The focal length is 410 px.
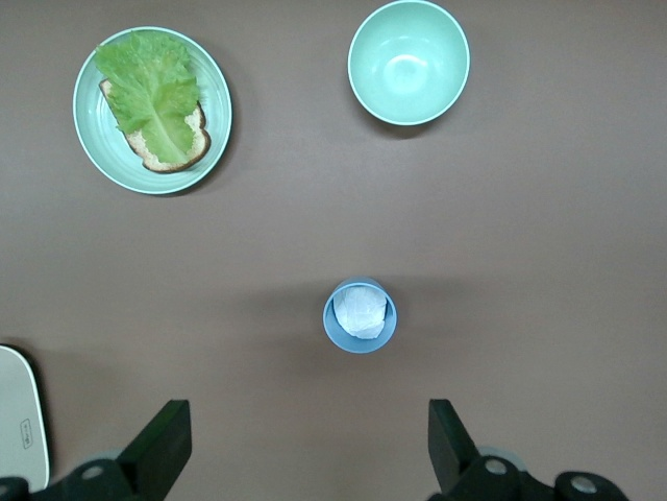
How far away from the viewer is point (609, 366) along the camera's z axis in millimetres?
539

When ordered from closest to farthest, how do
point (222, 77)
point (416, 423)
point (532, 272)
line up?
point (222, 77), point (532, 272), point (416, 423)

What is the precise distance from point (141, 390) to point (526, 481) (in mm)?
589

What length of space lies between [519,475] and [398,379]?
469mm

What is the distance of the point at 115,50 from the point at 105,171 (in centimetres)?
14.5

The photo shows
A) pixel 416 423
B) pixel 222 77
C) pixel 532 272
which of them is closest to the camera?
pixel 222 77

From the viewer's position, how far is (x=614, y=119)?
498 millimetres

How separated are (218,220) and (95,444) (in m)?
0.381

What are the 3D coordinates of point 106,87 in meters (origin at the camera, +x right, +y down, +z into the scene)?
(-0.286, -0.208, 0.498)

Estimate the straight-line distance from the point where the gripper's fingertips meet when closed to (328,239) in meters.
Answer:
0.377

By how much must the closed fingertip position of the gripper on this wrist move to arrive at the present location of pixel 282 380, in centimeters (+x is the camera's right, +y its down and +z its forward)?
(-6.4, 11.2, 39.6)

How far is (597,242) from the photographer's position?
51.8 cm

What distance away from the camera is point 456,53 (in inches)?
17.94

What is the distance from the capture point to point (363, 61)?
1.558ft

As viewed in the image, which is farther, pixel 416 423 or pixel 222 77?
pixel 416 423

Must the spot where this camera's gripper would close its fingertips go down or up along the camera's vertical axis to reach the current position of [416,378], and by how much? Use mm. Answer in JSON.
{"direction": "down", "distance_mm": 106}

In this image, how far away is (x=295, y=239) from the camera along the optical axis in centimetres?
53.4

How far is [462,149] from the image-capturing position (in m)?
0.510

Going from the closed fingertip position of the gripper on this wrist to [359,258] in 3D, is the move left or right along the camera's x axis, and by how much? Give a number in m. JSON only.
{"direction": "right", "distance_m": 0.040}

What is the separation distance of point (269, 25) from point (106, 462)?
522mm

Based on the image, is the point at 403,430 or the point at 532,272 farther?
the point at 403,430

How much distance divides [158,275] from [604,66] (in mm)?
629

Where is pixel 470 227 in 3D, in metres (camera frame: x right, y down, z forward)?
(0.173, -0.036, 0.522)

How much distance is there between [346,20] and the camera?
1.629ft

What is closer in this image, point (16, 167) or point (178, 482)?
point (16, 167)

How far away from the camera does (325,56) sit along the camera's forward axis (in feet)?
1.650

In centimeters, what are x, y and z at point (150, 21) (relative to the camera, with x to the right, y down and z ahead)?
(-23.6, -29.6, 50.7)
